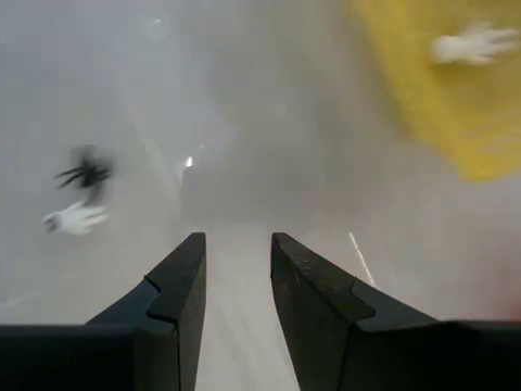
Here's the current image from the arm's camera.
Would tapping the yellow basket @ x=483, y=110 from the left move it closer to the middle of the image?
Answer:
No
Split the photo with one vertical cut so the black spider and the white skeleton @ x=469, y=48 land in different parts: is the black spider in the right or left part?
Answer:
Left
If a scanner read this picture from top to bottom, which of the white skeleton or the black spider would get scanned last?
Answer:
The black spider
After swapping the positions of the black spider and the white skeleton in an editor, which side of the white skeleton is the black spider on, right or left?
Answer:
Right
